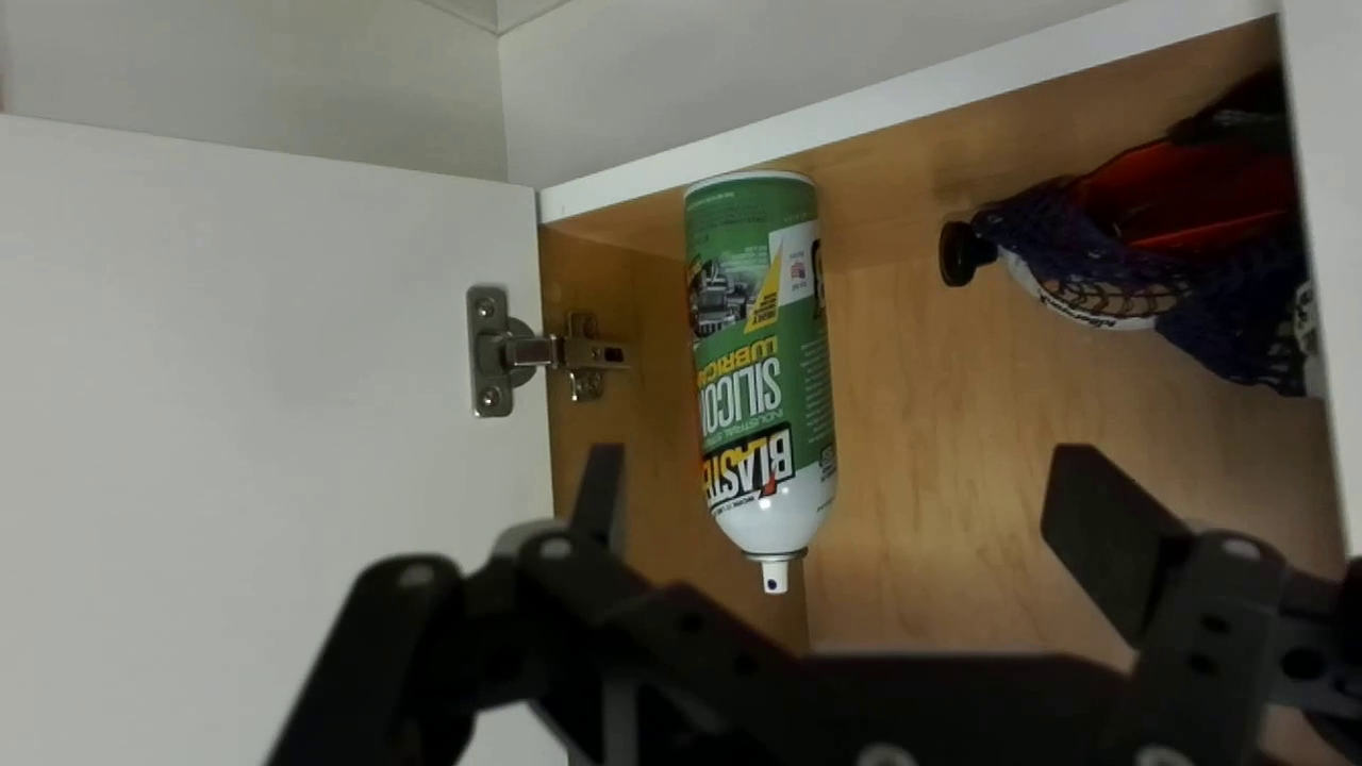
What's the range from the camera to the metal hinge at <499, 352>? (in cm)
Looks like 40.0 cm.
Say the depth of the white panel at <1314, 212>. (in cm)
Roughly 22.4 cm from the viewpoint.
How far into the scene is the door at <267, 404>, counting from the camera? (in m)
0.331 m or so.
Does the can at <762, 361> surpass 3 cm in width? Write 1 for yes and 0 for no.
1
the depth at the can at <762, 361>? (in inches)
Close to 13.9 in.
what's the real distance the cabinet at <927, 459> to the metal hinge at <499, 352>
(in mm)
approx 345 mm
